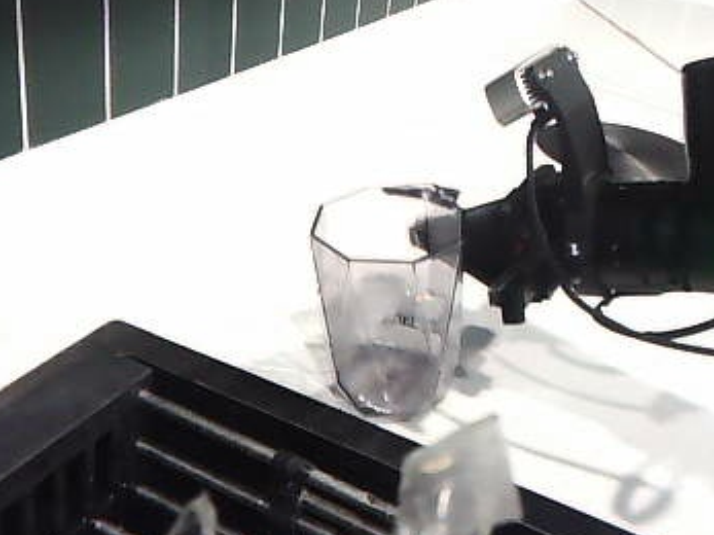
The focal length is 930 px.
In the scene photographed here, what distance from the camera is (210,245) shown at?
0.648 metres

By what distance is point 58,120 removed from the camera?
25.04 inches

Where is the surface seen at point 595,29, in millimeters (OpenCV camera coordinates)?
(342, -340, 1304)

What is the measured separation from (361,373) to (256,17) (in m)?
0.428

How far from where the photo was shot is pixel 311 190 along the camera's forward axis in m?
0.743

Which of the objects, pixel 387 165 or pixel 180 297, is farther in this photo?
pixel 387 165

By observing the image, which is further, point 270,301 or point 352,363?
point 270,301

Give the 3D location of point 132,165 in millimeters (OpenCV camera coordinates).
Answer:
(-167, -76, 698)

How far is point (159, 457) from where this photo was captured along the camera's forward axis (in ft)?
1.688

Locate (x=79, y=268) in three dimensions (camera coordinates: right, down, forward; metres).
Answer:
(-0.177, 0.000, 0.605)

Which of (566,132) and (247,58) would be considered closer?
(566,132)

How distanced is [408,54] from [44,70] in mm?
512

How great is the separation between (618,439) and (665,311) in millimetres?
150

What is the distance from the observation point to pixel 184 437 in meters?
0.505

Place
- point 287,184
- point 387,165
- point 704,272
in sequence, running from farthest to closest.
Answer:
1. point 387,165
2. point 287,184
3. point 704,272

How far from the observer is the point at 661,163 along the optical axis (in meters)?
0.867

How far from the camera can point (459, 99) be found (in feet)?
3.223

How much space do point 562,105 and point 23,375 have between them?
0.309 metres

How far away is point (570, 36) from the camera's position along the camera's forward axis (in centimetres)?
126.4

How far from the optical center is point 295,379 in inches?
20.67

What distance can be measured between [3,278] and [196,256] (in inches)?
4.72

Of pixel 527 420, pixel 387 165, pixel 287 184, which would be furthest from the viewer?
pixel 387 165

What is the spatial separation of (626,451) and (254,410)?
20.0cm
